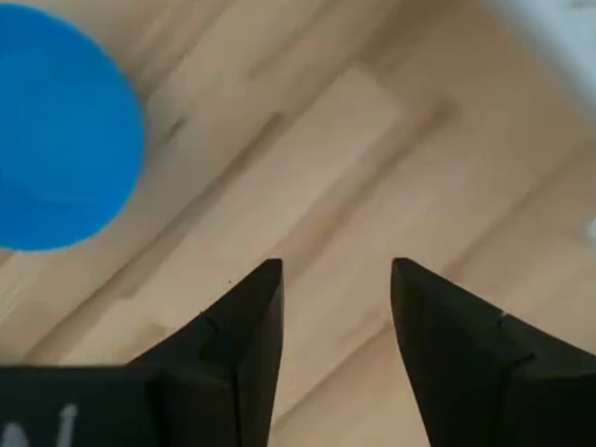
> Please say if the bright blue mini bowl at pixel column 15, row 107 is on the left or right of the tool.
1: right 2: left
2: left
> In the end effector frame, what up/down move lines me up with the bright blue mini bowl?
1: up by 2.3 cm 2: down by 2.3 cm
1: up by 2.3 cm
